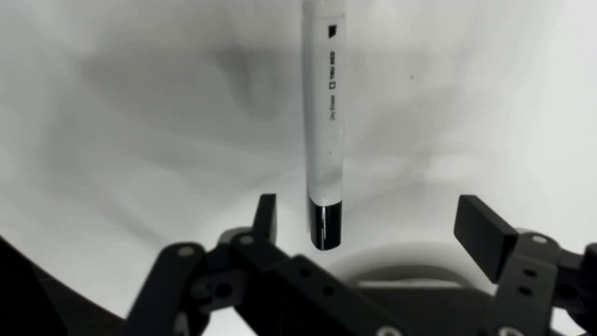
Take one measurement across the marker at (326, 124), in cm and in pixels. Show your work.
True size ≈ 2.1 cm
Endpoints: (305, 125), (343, 124)
Size in the image = √((343 − 305)² + (125 − 124)²) = 38 px
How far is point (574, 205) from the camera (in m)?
0.236
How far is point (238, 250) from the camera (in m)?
0.110
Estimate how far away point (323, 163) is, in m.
0.198
